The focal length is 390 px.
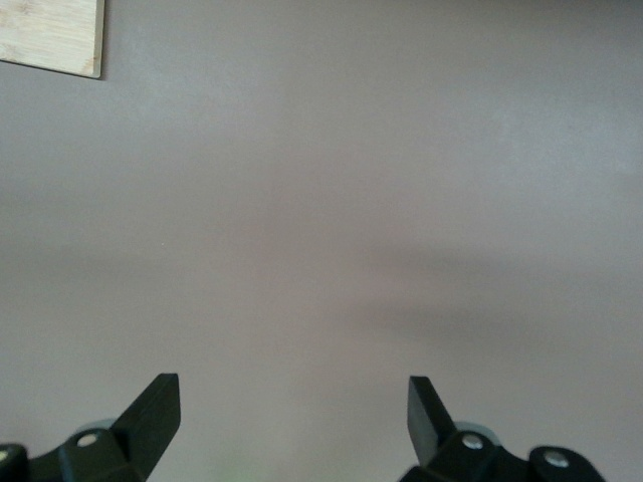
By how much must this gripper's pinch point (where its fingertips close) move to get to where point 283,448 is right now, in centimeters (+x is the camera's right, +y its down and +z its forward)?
(-5.5, 27.4, 46.3)

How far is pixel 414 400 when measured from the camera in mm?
139

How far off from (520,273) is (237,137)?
445 mm

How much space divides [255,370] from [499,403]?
388 mm

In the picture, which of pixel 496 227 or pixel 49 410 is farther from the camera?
pixel 49 410

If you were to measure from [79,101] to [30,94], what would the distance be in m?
0.063

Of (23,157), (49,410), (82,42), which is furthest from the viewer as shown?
(49,410)

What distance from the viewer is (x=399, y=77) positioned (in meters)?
0.502

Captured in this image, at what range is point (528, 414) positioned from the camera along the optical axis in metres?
0.616

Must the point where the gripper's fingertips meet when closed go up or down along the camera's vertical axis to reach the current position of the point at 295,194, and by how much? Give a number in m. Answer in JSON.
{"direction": "up", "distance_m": 0.126}

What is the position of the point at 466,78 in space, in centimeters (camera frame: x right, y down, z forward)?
(18.5, -21.3, 50.3)

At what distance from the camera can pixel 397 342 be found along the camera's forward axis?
0.586m

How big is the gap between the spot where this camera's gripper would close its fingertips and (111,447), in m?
0.076

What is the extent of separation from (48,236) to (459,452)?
2.020 ft

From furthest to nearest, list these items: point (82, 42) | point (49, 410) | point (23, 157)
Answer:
point (49, 410) → point (23, 157) → point (82, 42)

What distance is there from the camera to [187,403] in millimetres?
605

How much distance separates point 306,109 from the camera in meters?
0.510

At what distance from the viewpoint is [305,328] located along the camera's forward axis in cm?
57.9

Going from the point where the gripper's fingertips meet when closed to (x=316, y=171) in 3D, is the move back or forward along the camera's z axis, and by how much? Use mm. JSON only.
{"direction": "forward", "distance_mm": 364}

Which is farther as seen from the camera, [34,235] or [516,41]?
[34,235]

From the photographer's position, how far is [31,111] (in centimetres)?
50.5

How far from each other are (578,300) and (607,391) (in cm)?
16.6

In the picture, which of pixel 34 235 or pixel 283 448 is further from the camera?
pixel 283 448

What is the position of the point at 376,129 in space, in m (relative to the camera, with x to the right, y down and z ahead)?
(0.069, -0.151, 0.516)

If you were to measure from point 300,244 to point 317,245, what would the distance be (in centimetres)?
2.4

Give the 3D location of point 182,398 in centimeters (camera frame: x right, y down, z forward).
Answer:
(-22.1, 24.3, 60.3)

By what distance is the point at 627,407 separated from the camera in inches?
24.08
